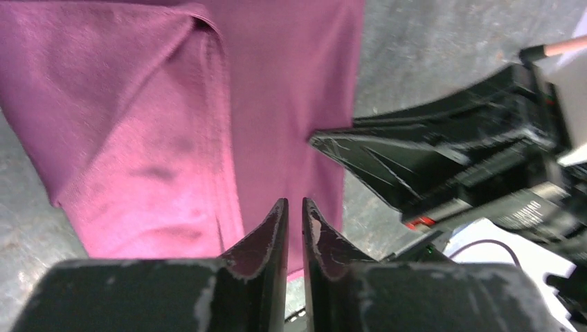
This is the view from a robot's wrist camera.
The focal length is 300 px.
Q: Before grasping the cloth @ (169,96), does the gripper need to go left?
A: Yes.
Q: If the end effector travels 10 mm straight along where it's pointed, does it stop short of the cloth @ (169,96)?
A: Yes.
